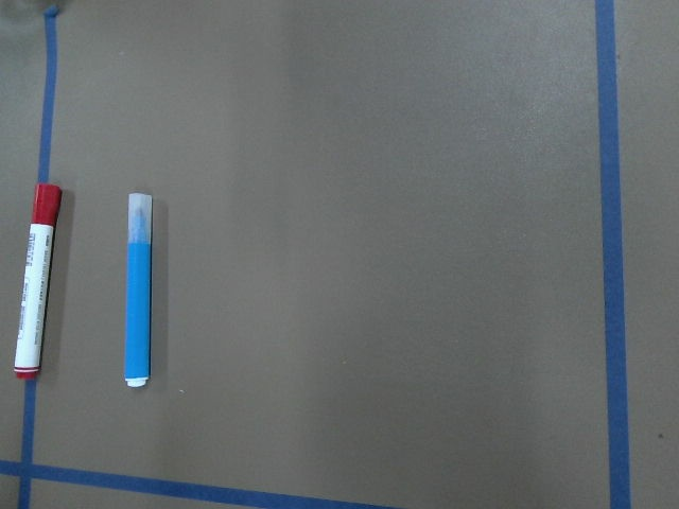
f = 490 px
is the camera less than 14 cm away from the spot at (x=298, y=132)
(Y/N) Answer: N
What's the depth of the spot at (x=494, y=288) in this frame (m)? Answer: Maybe 0.291 m.
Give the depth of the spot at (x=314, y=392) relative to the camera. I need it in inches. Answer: Depth: 12.3 in.
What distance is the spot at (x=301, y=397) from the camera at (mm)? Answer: Its depth is about 314 mm.
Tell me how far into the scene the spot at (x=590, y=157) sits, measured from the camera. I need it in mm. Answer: Maybe 285 mm.
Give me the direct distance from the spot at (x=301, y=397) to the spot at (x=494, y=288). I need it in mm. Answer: approx 138 mm
